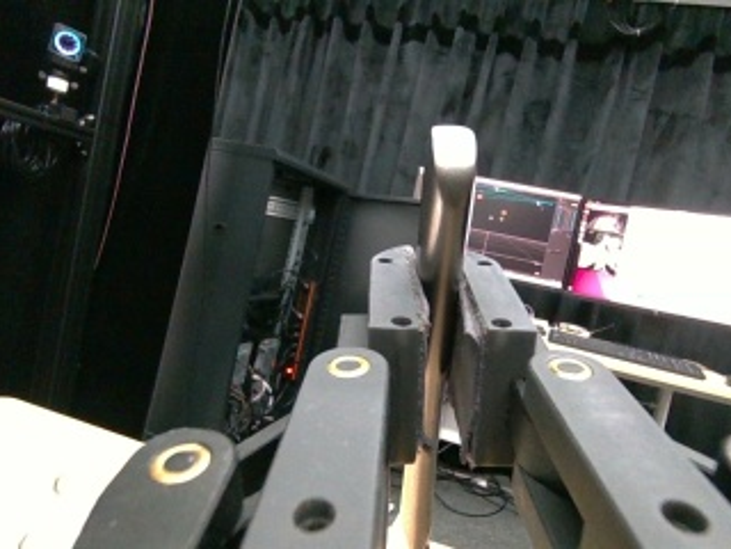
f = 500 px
Please report the distance between the lens and the surface at (172, 26). [m] A rough figure will do. Format: JSON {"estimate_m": 1.4}
Tell me the distance from the camera to the surface at (78, 522). [m] A rough figure will do. Format: JSON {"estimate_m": 0.3}
What's the straight distance from the surface at (78, 522) over to the surface at (65, 177) (m)? A rough figure will do. Format: JSON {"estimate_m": 1.4}
If I'm looking through this camera, how far away is the surface at (65, 177) (m)? A rough figure will do. Format: JSON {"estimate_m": 1.4}
What margin of depth does the surface at (229, 104) have over the surface at (471, 435) (m)? A rough figure will do. Format: JSON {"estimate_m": 2.3}
